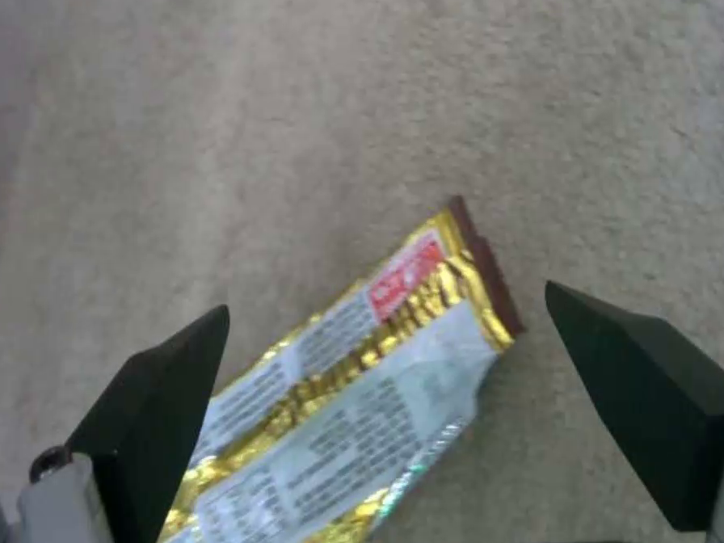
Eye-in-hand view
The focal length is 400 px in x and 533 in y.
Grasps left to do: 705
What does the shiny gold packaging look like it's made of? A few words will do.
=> Thin foil or plastic film
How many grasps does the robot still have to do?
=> The robot still has 705 grasps left to do.
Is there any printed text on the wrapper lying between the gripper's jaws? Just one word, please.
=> Yes
How far is pixel (72, 151) from where the picture was taken (cm)? Leave out the unit.
=> 23.3
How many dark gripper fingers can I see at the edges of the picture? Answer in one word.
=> Two
